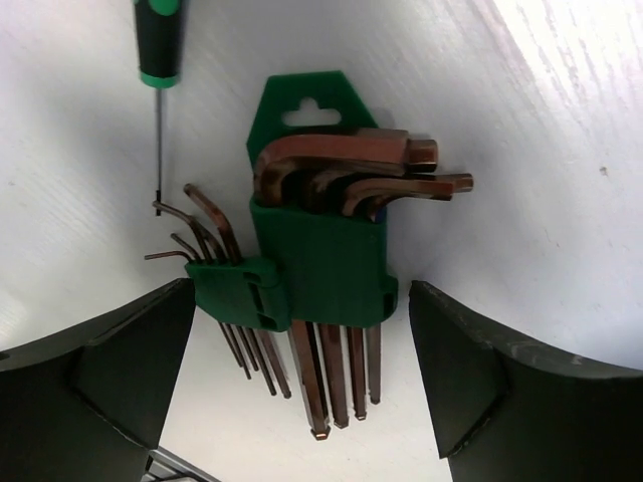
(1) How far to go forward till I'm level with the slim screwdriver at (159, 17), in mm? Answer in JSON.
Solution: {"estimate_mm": 19}
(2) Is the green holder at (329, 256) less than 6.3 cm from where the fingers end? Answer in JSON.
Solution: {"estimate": true}
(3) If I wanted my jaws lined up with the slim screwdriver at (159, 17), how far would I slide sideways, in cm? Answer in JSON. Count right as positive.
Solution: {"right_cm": -3.2}
